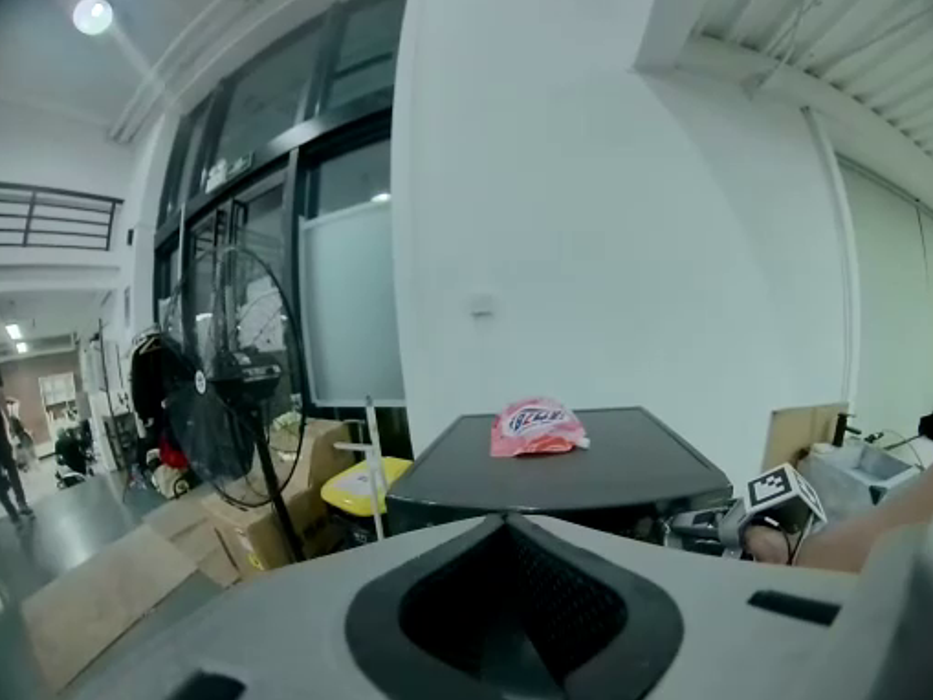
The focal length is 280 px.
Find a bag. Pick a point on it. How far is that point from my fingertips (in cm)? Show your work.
Where the fingertips would meet: at (514, 506), depth ≈ 11.0 cm
Bag: at (534, 431), depth ≈ 61.3 cm
Forward = object depth - fingertip depth = 61.3 - 11.0 = 50.3 cm
Right of the fingertips ≈ 8.0 cm
Down from the fingertips ≈ 6.5 cm
Distance = √(forward² + right² + down²) = √(50.3² + 8.0² + 6.5²) = 51.3 cm
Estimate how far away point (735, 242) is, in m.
0.90
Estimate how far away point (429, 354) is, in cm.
117.3
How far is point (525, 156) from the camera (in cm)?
97.2
